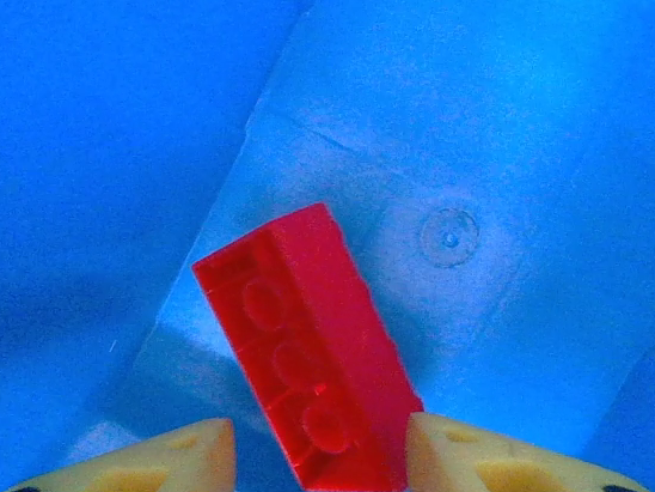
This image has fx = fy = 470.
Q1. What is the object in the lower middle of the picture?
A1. It is a red toy building brick.

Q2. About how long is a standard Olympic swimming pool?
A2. 50 metres

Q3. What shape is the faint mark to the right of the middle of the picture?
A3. A circle with a small dot inside

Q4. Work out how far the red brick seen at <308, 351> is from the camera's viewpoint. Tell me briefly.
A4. Roughly 102 millimetres from the viewpoint.

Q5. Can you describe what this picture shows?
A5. A red toy brick lies tilted on a blue plastic-looking surface, with two yellow gripper fingers reaching in from the bottom edge.

